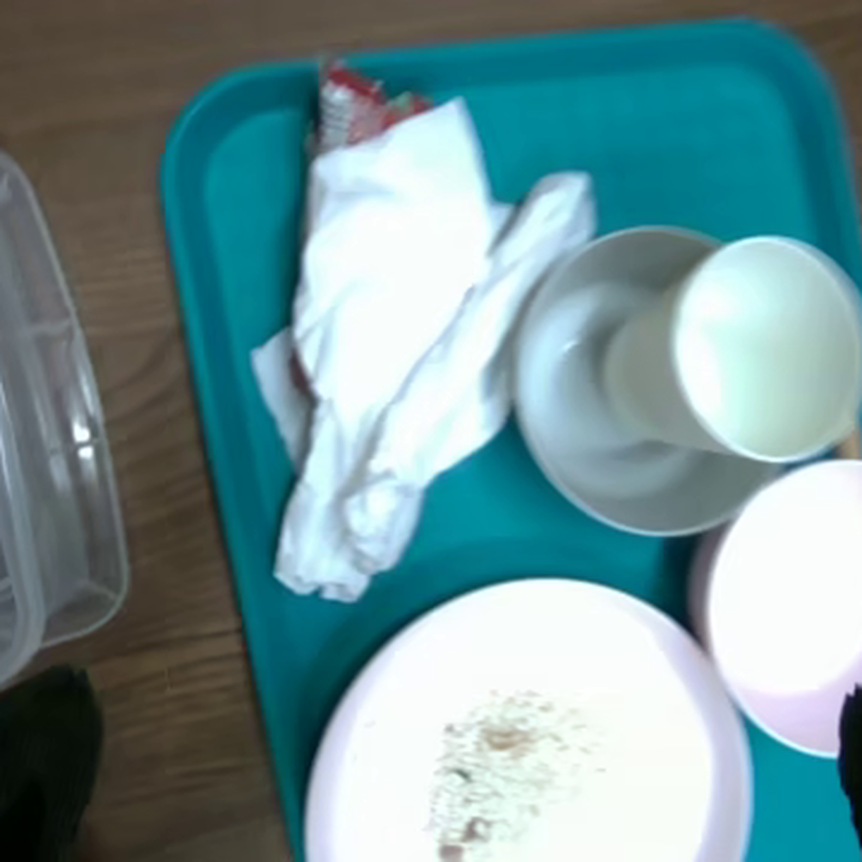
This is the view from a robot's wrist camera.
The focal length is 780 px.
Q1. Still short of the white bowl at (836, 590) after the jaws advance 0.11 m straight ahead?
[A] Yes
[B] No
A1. A

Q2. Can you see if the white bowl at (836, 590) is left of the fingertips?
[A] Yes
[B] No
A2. B

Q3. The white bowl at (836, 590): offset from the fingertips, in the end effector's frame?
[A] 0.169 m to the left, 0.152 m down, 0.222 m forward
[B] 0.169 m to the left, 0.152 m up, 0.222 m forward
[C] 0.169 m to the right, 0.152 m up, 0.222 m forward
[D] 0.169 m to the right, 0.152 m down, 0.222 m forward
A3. D

